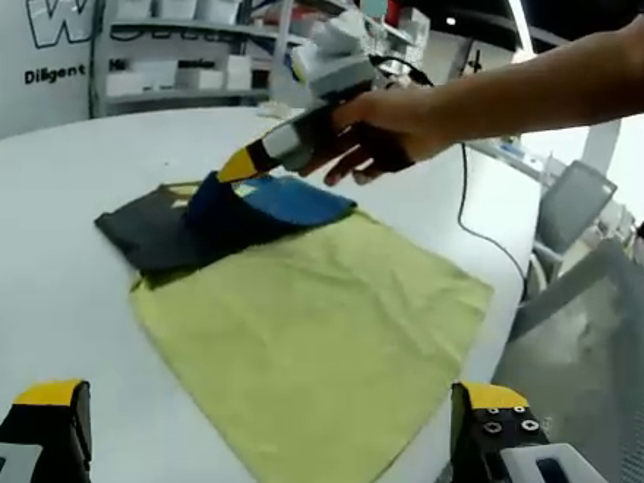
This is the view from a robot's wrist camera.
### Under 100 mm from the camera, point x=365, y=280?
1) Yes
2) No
2)

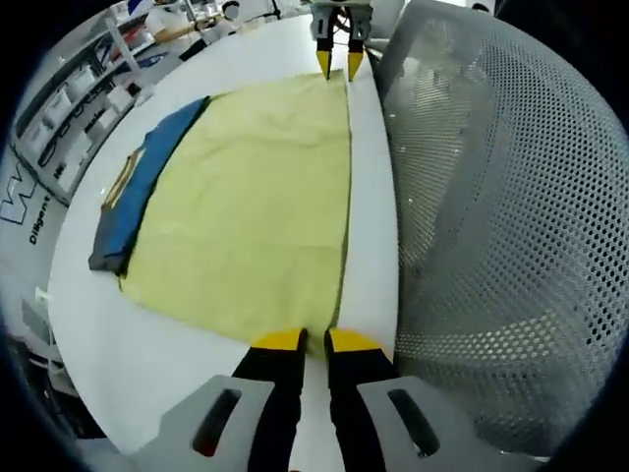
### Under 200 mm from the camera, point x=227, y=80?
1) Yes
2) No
2)

